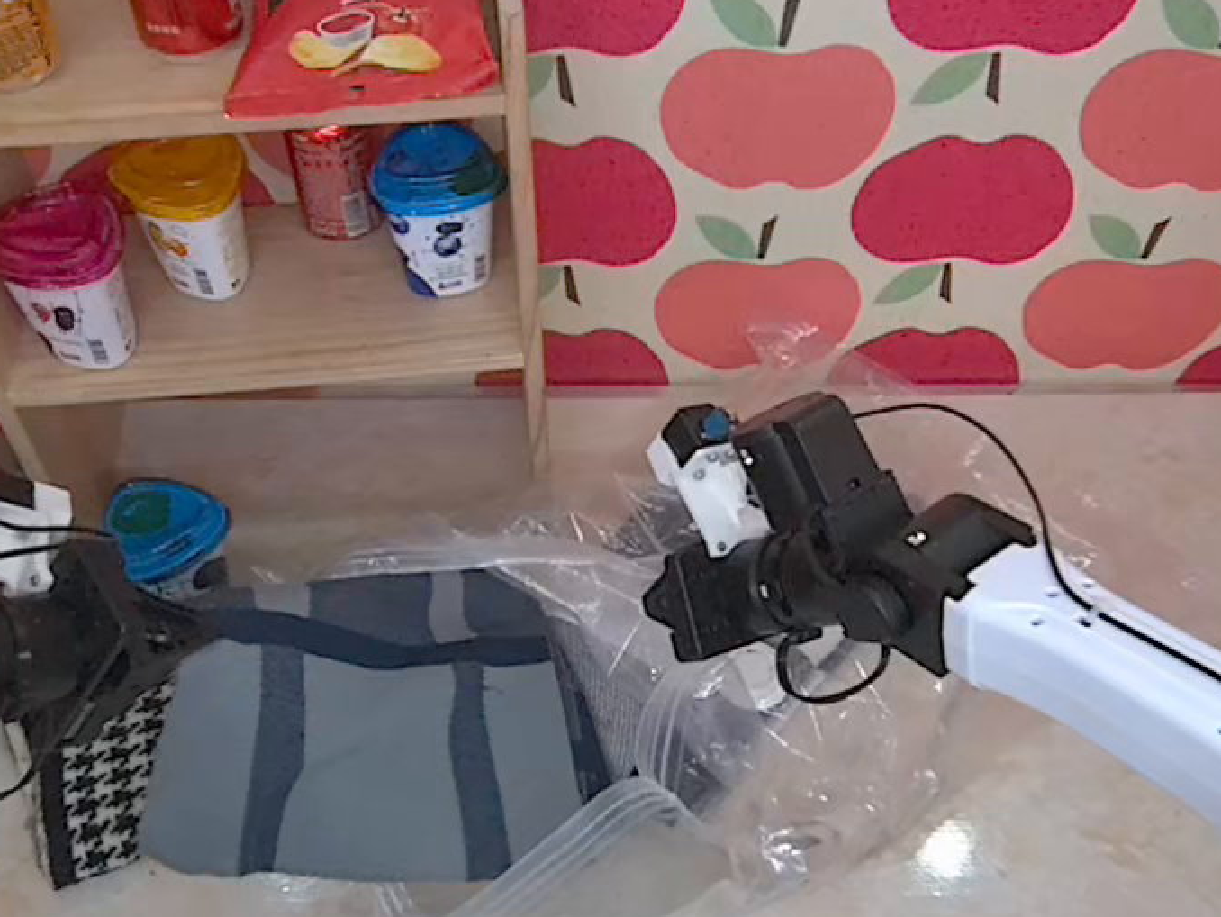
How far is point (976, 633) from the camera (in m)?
0.606
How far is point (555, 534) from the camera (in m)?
0.888
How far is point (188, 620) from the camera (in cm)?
74.3
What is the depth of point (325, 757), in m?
0.778
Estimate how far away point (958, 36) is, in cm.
101.5
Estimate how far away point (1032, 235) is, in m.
1.140
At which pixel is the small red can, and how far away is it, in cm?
(328, 163), 97.6 cm
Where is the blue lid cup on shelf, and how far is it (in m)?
(438, 184), 0.939 m
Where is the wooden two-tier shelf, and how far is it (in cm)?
(105, 231), 89.8 cm
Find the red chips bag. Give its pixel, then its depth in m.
(404, 11), 0.788 m
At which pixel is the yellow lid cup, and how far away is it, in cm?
(188, 195), 92.7 cm
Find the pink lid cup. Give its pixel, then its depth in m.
(62, 251), 0.877 m
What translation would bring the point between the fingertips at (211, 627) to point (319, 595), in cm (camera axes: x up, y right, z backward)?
1.6, 5.2, -4.8
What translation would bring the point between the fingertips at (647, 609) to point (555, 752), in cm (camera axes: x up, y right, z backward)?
-9.8, -6.2, -1.8
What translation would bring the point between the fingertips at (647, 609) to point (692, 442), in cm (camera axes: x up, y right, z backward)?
10.6, 2.4, 8.5
